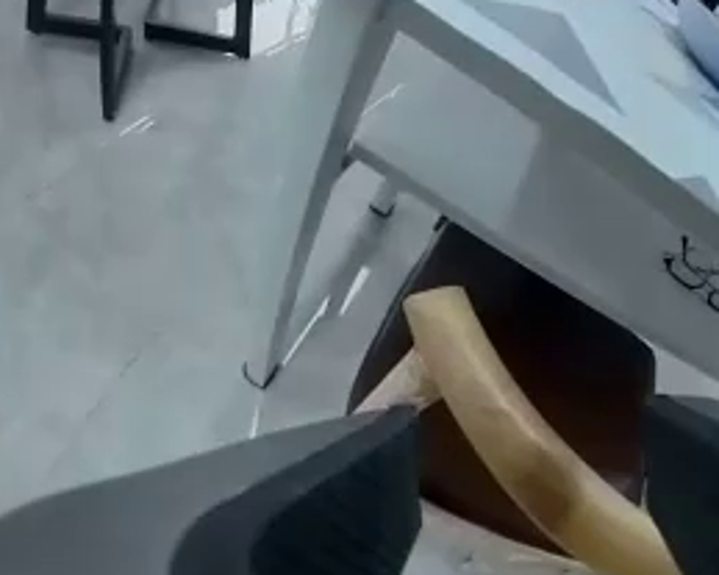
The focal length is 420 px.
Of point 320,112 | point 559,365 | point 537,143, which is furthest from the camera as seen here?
point 559,365

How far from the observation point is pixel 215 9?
1.286 meters

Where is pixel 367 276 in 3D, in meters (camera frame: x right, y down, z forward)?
(0.018, -0.025, 0.992)

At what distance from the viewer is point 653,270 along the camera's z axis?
1.305ft

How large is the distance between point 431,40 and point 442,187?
18.7cm

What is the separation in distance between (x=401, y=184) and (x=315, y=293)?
1.948ft

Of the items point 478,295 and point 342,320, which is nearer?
point 478,295

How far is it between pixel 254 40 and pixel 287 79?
0.208 meters

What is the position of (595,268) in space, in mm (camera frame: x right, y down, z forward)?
(229, -12, 373)

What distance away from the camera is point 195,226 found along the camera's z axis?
36.80 inches

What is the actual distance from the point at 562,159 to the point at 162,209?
82.3 centimetres

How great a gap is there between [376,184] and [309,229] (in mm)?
746

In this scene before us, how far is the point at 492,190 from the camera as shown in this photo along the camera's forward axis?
15.21 inches

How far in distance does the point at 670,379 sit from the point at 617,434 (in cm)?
83.7

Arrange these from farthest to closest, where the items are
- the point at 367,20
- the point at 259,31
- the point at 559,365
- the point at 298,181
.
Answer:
the point at 259,31
the point at 559,365
the point at 298,181
the point at 367,20

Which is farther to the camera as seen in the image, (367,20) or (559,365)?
(559,365)

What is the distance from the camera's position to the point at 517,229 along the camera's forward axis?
370 millimetres

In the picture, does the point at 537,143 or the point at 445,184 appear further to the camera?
the point at 537,143

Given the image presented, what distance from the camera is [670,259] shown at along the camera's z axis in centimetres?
40.3

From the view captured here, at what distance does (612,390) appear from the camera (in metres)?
0.507

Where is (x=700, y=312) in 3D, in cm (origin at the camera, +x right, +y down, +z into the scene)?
(38.6, 4.9, 38.5)

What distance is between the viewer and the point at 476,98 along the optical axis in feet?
1.500

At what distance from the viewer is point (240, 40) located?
3.806 feet
